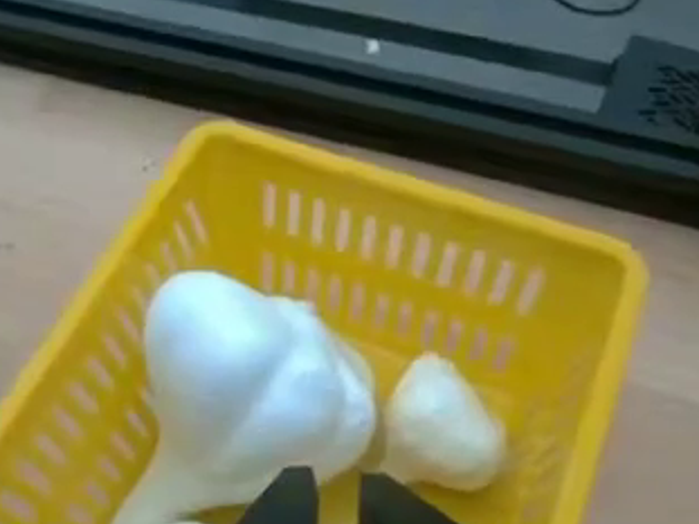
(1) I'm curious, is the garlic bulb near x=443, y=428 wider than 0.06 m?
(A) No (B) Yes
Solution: A
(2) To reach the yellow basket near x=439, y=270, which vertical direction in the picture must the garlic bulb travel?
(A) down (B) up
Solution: B
